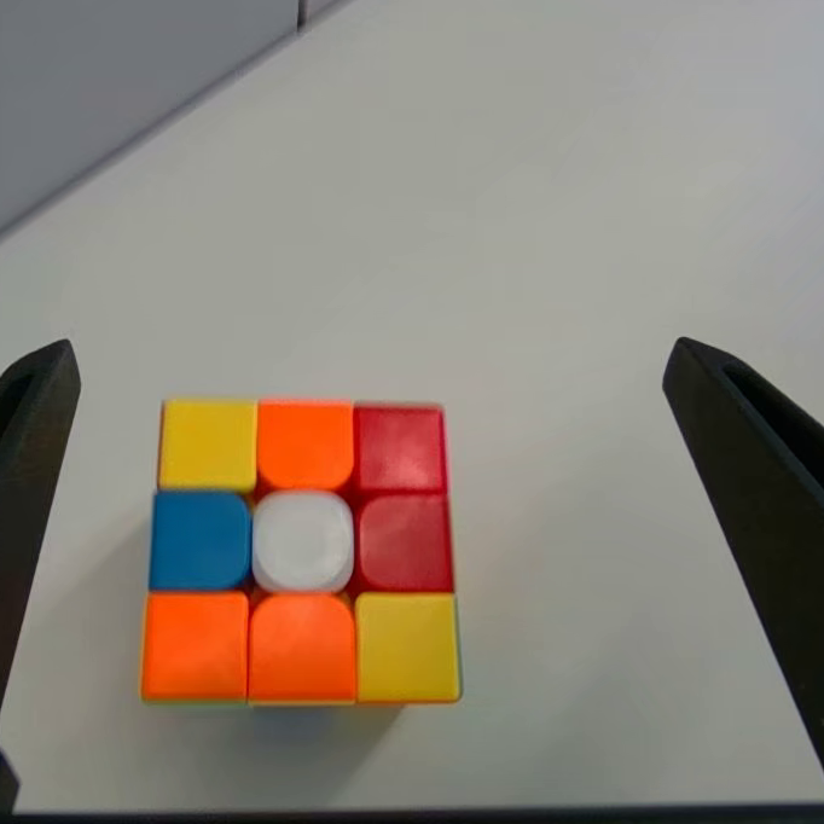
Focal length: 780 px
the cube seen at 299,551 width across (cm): 5.7
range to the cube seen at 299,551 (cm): 14.7
